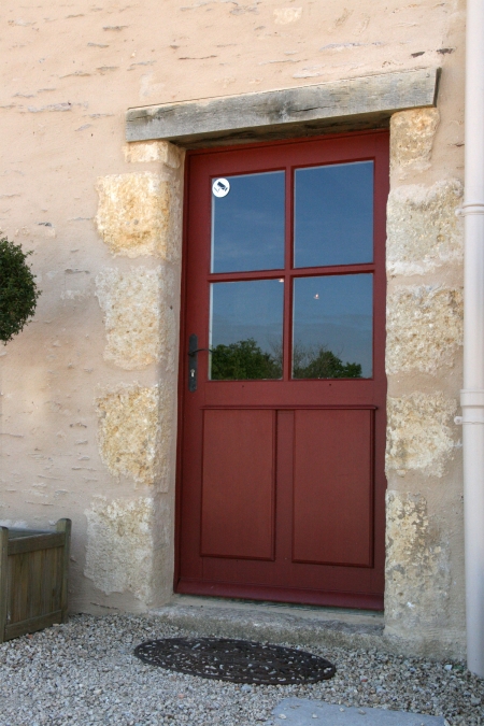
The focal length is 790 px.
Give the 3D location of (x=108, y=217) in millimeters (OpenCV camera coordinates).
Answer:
(-676, -733, 3963)

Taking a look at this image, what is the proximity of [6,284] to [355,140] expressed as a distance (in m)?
1.76

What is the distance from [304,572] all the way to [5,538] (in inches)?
54.1

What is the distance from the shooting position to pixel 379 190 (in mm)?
3676

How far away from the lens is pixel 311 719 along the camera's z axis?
254cm

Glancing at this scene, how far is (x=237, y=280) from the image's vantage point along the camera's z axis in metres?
3.95

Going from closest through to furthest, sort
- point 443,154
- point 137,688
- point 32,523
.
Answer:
point 137,688 → point 443,154 → point 32,523

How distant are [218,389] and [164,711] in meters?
1.69

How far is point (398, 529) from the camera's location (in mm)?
3258

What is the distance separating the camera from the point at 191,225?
4.07 meters

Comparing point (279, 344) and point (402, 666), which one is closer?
point (402, 666)

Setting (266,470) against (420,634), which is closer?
(420,634)

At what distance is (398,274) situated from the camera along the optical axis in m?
3.38

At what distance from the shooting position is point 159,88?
12.9 ft

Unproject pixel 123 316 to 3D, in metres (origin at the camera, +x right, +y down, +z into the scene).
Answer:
(-0.59, -0.23, 3.89)

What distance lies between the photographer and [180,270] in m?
4.00

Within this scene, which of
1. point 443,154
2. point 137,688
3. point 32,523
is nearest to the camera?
point 137,688

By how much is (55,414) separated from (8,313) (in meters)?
0.67

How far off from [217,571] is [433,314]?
1.64 metres

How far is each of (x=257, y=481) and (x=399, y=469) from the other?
0.79 meters

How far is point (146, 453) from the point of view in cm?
376

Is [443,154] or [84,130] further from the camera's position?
[84,130]

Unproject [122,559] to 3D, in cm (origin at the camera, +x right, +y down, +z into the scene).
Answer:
(-58, 95, 377)
